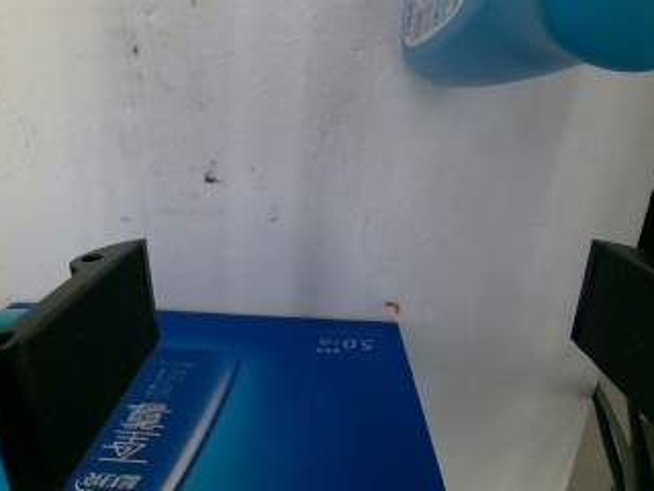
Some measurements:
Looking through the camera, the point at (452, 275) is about 11in away.
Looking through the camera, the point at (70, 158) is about 10in away.
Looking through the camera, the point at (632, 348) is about 3in away.
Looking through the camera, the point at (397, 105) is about 9in away.
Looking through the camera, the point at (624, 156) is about 10in away.
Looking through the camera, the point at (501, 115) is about 10in away.
